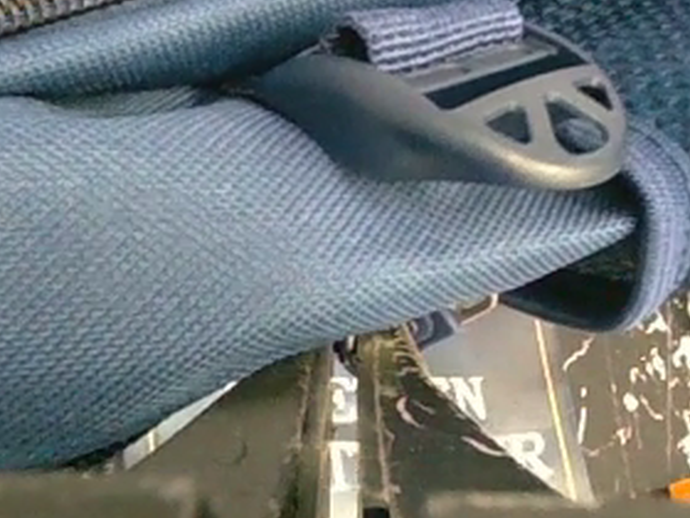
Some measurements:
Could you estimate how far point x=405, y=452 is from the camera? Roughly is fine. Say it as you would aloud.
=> Nine centimetres
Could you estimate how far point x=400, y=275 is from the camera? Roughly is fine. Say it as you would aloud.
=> Twelve centimetres
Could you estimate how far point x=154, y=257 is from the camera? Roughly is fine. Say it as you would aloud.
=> Eleven centimetres
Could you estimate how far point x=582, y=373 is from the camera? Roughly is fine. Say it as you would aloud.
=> Thirty-seven centimetres
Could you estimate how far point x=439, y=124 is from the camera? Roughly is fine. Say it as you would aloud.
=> Eleven centimetres
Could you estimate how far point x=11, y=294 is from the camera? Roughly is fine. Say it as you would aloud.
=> Eleven centimetres
